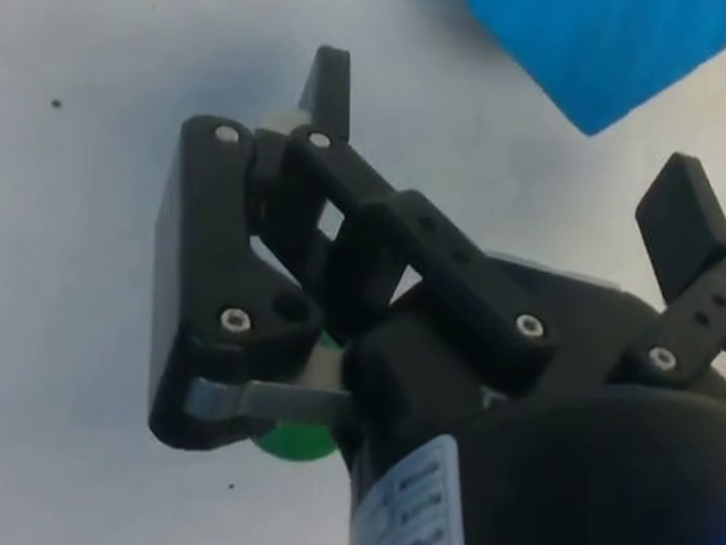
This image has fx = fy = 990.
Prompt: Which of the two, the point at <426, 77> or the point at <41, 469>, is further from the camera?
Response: point at <41, 469>

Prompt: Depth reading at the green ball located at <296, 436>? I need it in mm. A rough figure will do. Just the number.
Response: 324

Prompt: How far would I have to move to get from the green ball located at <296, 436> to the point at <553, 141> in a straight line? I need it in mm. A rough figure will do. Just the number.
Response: 125

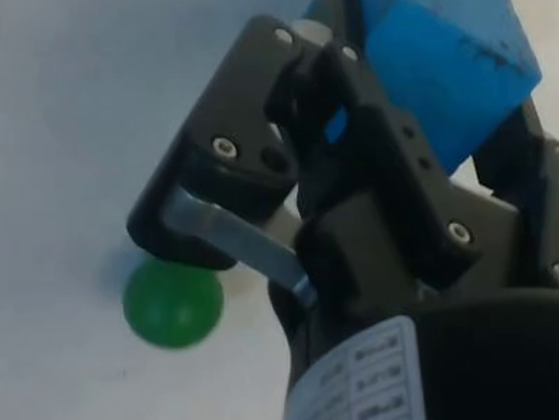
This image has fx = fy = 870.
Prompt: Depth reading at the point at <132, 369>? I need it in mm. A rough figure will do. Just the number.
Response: 452

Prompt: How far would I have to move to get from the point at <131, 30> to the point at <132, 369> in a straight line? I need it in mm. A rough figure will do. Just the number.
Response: 201

